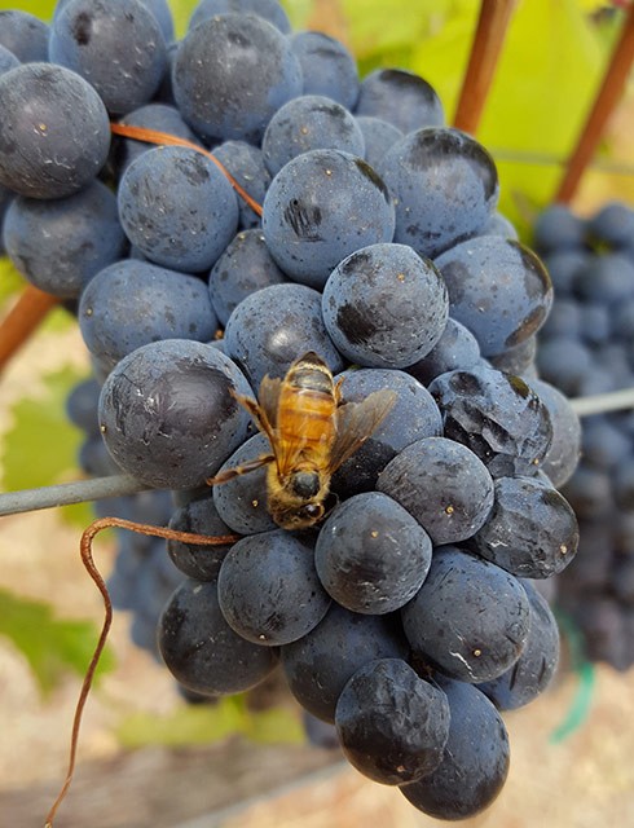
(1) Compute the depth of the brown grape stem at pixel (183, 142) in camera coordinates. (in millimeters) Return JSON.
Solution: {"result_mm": 121}
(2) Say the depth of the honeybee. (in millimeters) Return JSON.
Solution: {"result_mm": 100}
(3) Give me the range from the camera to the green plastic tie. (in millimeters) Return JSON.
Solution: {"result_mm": 228}
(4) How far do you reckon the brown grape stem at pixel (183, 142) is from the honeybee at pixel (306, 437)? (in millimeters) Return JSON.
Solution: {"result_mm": 39}
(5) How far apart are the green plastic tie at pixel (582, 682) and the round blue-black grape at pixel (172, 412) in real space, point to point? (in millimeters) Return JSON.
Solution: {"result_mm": 151}
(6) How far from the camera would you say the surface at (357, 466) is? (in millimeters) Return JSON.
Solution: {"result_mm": 104}
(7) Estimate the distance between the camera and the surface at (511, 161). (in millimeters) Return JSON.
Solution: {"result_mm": 195}
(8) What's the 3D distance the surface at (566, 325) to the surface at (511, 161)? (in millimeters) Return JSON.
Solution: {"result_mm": 37}
